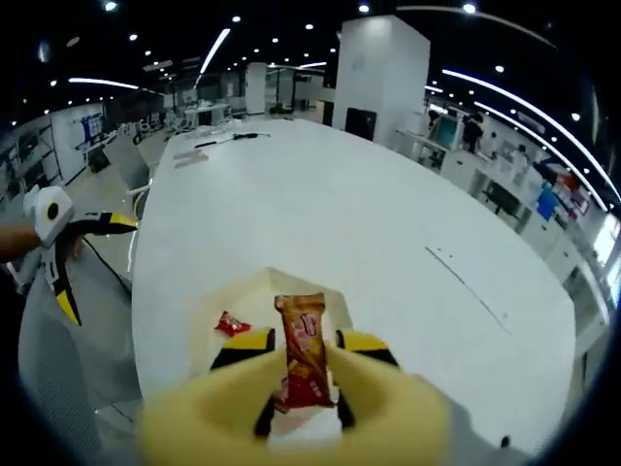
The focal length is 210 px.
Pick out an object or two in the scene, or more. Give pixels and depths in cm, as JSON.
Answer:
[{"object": "tray", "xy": [257, 296], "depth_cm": 27.6}, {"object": "red packet", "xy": [232, 323], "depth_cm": 22.8}]

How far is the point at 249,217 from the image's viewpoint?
0.428 m

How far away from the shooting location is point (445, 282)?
0.322 meters

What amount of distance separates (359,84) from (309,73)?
4.001 meters

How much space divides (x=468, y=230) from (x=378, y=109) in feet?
8.252

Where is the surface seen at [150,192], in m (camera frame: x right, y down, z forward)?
(-0.497, -0.149, 0.503)

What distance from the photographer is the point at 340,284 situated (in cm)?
31.2

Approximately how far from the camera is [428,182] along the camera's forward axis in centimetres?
71.7

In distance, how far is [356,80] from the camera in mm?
2250

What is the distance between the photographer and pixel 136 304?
0.236 metres

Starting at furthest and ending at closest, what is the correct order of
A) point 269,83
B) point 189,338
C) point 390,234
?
point 269,83
point 390,234
point 189,338

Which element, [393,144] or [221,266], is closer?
[221,266]

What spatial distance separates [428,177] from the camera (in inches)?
30.17

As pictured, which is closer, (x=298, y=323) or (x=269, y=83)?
(x=298, y=323)

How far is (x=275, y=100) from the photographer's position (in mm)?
5170

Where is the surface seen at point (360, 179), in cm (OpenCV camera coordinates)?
(17.9, -19.8, 63.7)

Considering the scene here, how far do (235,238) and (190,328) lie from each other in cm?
19.4

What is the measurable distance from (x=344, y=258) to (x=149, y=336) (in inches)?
13.65
